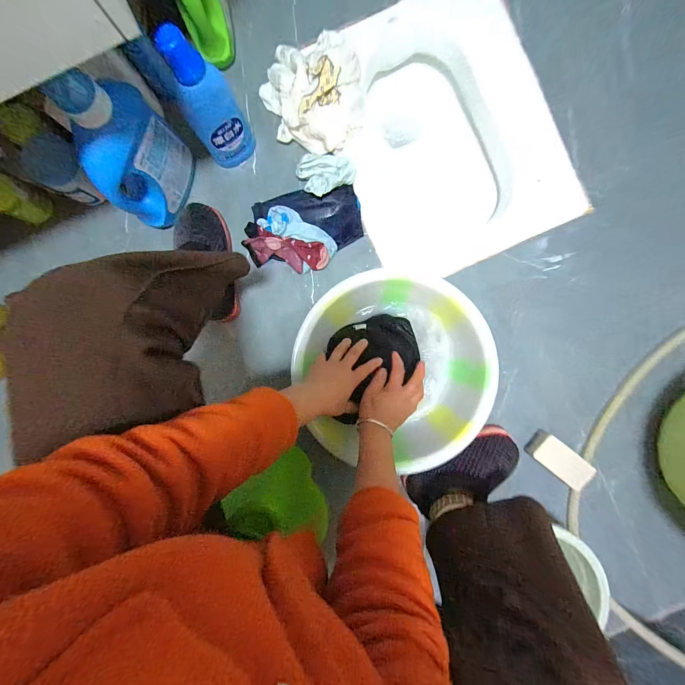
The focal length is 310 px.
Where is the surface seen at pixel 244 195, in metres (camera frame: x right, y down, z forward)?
(-0.205, -0.308, 0.656)

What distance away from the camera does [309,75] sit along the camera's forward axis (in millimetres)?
584

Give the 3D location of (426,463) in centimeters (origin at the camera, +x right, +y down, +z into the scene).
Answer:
(15.2, 22.0, 56.8)

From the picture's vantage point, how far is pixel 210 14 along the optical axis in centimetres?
55.1

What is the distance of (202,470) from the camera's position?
0.835 feet

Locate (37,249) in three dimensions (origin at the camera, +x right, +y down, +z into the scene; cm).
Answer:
(-63.9, -19.4, 65.4)

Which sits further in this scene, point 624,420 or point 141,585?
point 624,420

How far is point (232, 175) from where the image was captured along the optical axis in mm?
653

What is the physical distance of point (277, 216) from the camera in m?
0.621

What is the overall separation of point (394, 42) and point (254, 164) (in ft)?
1.320

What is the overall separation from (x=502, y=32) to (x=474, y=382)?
0.703 metres

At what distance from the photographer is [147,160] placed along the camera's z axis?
51.9 centimetres

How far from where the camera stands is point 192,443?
10.03 inches

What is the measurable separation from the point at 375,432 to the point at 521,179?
62.4cm

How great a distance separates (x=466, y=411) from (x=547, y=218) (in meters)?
0.433

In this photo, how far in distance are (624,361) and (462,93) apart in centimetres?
67.6

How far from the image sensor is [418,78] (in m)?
0.777

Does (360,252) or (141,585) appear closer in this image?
(141,585)

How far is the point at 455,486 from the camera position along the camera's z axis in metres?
0.578

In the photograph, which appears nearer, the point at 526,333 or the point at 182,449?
the point at 182,449

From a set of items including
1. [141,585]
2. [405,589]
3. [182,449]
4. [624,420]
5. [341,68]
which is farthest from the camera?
[624,420]

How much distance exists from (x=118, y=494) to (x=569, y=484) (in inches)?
29.89

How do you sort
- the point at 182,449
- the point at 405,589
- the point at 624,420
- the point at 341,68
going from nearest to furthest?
1. the point at 182,449
2. the point at 405,589
3. the point at 341,68
4. the point at 624,420
